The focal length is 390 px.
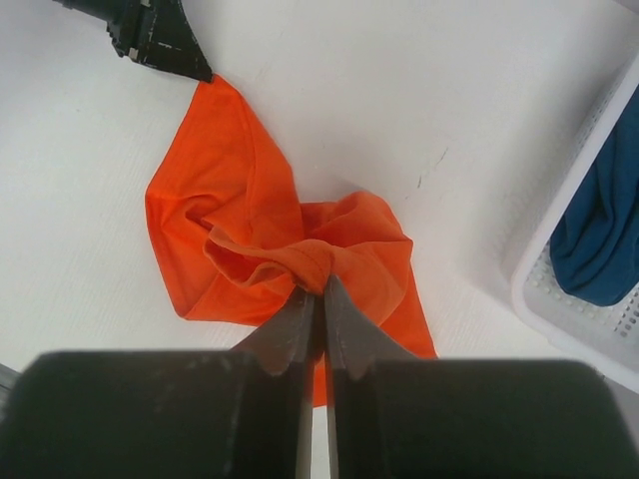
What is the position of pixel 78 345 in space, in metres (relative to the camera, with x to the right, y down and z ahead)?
(-0.283, 0.118, 0.451)

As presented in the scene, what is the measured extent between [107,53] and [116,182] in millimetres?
146

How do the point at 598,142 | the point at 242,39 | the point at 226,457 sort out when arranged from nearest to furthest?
the point at 226,457 < the point at 598,142 < the point at 242,39

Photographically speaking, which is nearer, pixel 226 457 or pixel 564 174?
pixel 226 457

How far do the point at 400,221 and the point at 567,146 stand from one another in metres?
0.217

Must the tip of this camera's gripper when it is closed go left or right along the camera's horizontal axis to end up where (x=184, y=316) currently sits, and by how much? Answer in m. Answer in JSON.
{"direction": "left", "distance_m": 0.154}

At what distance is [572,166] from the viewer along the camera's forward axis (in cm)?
35.2

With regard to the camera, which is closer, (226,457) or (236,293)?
(226,457)

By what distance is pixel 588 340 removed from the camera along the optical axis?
1.465ft

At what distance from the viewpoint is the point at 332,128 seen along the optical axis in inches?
17.56

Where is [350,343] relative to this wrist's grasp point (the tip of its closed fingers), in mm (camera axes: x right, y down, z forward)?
(8, 4, -65)

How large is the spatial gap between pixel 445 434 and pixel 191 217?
1.445 feet

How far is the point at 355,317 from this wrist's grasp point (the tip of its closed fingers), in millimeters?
50

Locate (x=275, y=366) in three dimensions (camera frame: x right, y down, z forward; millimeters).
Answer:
(-8, 22, 70)

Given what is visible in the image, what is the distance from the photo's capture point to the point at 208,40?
0.439 meters

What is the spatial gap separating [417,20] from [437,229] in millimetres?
240

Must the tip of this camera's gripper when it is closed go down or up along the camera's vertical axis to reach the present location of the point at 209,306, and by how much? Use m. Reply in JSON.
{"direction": "down", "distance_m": 0.053}

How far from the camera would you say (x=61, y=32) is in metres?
0.436

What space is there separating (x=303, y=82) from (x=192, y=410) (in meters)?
0.457

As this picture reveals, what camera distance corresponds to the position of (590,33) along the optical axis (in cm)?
44.8

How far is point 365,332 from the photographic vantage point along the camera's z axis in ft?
0.298

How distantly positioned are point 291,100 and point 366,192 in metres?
0.136

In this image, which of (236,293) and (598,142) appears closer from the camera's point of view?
(598,142)

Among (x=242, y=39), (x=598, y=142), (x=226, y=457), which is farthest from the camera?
(x=242, y=39)

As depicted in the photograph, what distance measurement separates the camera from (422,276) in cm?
45.7

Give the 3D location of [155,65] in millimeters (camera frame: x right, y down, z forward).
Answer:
(-163, -176, 380)

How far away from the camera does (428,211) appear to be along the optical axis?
0.454 metres
